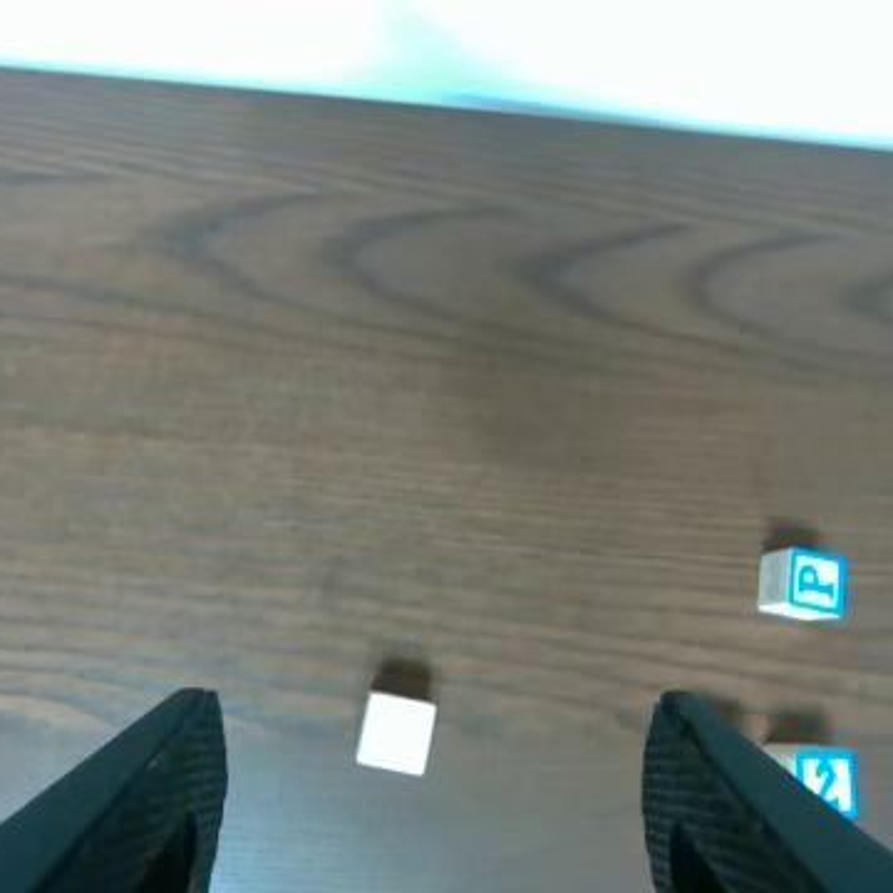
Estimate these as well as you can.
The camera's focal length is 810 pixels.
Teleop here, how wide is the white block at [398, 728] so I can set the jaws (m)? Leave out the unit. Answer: 0.031
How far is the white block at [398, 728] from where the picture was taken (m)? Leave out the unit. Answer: 0.360
